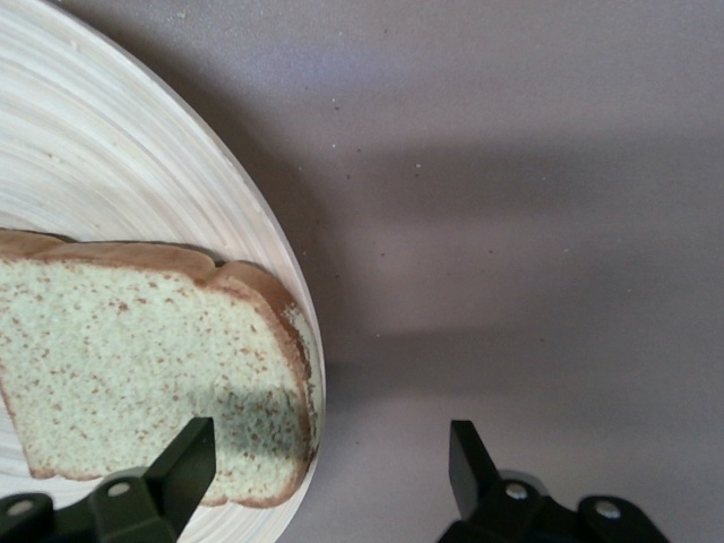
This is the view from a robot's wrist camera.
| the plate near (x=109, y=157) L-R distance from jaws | 76 millimetres left |
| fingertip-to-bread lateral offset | 74 millimetres left |
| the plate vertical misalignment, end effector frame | 100 millimetres up |
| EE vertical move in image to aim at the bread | up |
